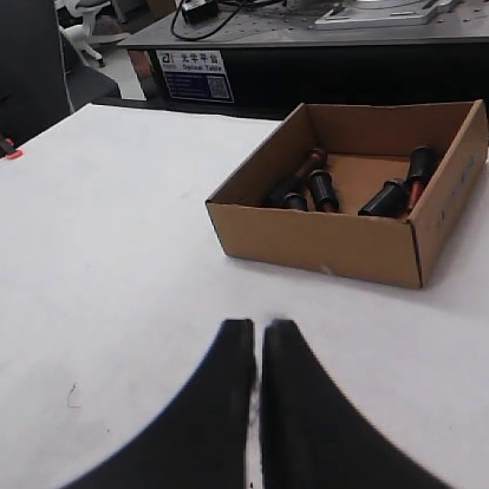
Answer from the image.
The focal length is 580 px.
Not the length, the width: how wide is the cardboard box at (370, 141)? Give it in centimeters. Roughly 17.9 centimeters
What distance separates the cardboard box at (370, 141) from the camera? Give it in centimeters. Roughly 47.6 centimeters
